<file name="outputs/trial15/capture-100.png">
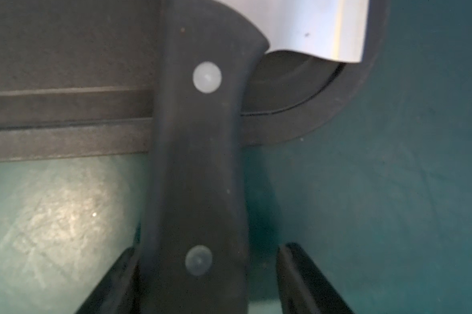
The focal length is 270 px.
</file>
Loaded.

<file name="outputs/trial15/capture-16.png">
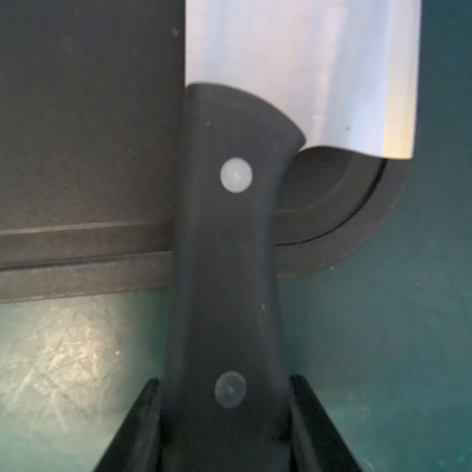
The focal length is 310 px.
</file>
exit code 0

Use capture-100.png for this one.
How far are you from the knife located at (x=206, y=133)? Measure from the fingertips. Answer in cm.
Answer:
roughly 5.3 cm
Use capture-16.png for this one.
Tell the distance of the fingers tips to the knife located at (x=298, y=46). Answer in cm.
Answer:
roughly 10.3 cm
